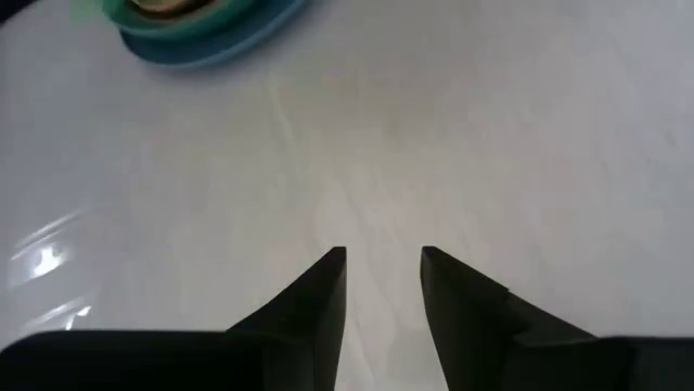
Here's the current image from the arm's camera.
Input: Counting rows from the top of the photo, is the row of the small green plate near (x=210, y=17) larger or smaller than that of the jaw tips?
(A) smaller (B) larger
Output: A
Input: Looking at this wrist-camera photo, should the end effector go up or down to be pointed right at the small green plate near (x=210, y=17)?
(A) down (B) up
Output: B
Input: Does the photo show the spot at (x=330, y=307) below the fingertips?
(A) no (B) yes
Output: B
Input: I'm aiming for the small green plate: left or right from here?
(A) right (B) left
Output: B
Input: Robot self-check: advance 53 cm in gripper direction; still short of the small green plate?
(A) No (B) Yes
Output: A
